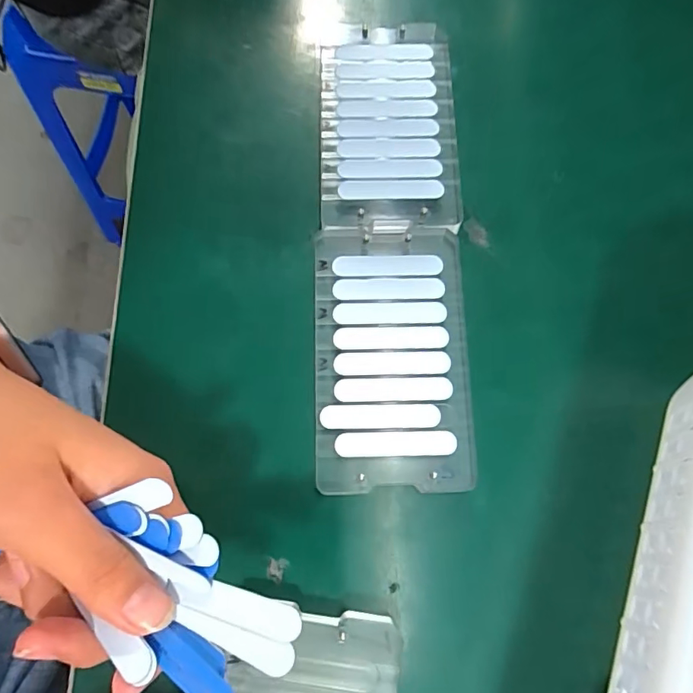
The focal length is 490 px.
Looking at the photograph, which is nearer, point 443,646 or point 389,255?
point 443,646

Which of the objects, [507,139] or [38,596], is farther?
[507,139]

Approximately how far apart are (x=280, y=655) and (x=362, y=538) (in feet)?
0.24

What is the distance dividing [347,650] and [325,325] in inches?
5.23

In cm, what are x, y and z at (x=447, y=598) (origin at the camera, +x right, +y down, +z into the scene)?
(4.2, 10.4, 19.4)

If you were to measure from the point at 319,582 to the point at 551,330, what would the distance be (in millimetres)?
159

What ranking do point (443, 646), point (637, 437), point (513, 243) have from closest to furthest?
point (443, 646) → point (637, 437) → point (513, 243)

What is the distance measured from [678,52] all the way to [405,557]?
1.047ft

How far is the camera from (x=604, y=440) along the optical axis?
0.22m

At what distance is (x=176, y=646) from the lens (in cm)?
14.3

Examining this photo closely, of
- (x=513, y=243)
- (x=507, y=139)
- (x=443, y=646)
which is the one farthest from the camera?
(x=507, y=139)

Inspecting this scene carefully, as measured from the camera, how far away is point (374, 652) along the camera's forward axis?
0.581 ft

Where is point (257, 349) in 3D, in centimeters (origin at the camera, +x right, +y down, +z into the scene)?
(-4.2, 0.2, 23.1)

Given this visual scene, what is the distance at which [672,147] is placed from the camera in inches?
10.56

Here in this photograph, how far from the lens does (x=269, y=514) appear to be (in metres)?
0.21

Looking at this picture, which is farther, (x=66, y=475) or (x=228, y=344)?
(x=228, y=344)

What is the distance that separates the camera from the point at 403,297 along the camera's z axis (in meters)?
0.23

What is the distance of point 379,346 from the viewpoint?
220mm

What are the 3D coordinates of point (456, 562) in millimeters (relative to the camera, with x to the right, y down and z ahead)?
(47, 91, 199)

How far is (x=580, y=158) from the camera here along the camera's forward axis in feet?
0.88

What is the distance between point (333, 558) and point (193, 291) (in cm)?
14.1

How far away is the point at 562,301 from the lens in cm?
24.1

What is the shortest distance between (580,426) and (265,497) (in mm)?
148
